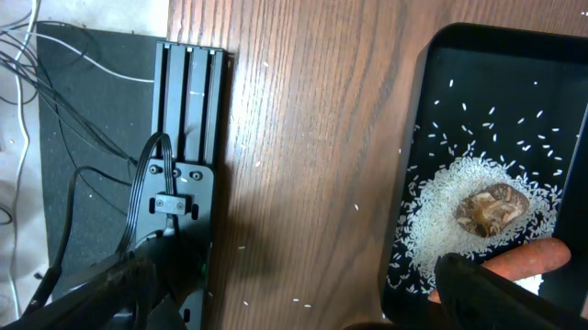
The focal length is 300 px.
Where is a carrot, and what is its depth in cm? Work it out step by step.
Location: (542, 256)
Edges: (521, 246), (531, 275)
Apparent span = √((531 - 521)² + (275 - 246)²) = 31 px
Actual span ≈ 2.7 cm
Depth = focal length × actual span / apparent span = 300 × 2.7 / 31 = 26.1 cm
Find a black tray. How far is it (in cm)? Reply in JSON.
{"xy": [517, 70], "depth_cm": 27.1}
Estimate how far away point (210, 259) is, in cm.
31.3
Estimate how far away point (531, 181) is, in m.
0.290
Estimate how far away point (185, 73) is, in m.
0.262
